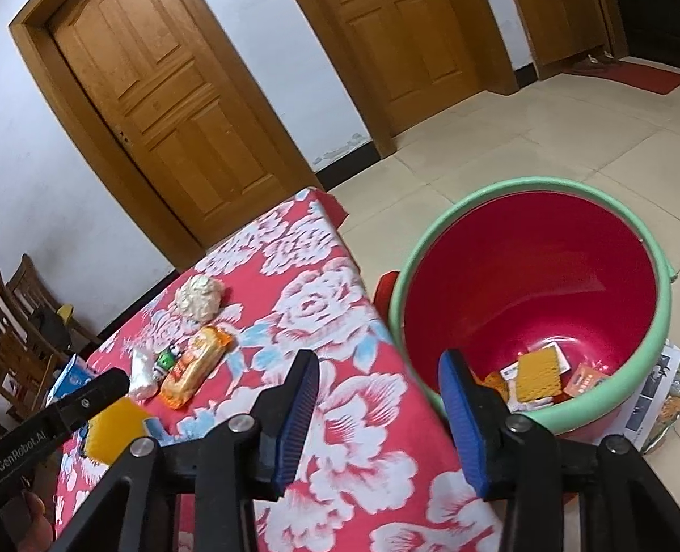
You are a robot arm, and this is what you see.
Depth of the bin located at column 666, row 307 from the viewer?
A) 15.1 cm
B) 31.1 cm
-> A) 15.1 cm
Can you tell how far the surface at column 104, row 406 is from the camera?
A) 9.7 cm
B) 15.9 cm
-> B) 15.9 cm
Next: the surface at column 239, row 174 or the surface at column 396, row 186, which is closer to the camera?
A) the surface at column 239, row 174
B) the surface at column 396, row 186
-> B) the surface at column 396, row 186
